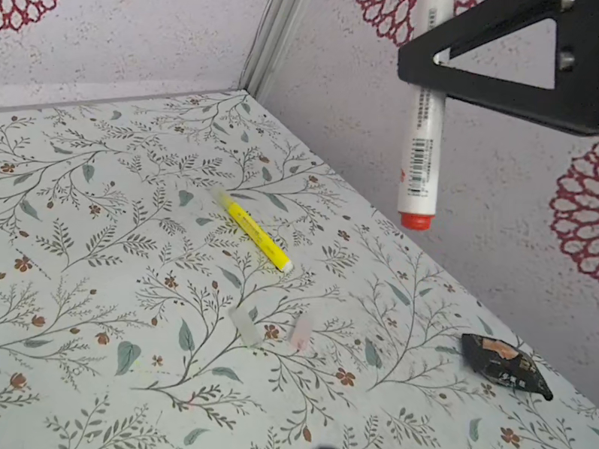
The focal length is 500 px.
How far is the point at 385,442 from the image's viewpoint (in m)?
0.479

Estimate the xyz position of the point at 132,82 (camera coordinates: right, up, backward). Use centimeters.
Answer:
(-25.5, 20.4, -72.8)

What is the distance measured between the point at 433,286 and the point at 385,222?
104 mm

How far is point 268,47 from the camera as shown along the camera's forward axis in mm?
870

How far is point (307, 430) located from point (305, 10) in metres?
0.620

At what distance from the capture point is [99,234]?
484mm

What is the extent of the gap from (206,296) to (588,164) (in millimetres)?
448

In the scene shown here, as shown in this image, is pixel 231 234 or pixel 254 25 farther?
pixel 254 25

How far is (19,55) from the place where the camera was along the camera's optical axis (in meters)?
0.567

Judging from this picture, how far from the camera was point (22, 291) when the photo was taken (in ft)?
1.302

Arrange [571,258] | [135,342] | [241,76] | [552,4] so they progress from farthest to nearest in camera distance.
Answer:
[241,76]
[571,258]
[135,342]
[552,4]

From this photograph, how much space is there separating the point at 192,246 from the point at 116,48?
0.324 metres

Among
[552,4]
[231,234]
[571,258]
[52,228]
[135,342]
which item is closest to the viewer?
[552,4]

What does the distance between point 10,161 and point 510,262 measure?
2.029 feet

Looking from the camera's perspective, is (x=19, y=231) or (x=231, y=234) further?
(x=231, y=234)

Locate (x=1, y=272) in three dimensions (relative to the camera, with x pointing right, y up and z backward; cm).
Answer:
(-26.1, -4.1, -40.0)

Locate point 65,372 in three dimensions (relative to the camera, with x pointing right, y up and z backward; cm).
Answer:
(-18.2, -11.0, -37.0)

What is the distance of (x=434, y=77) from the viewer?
0.250m

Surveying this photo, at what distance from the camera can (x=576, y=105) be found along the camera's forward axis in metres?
0.222

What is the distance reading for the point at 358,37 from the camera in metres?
0.791

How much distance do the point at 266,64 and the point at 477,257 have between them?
434 mm

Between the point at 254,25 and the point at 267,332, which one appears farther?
the point at 254,25

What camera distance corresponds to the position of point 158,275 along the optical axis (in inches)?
19.06
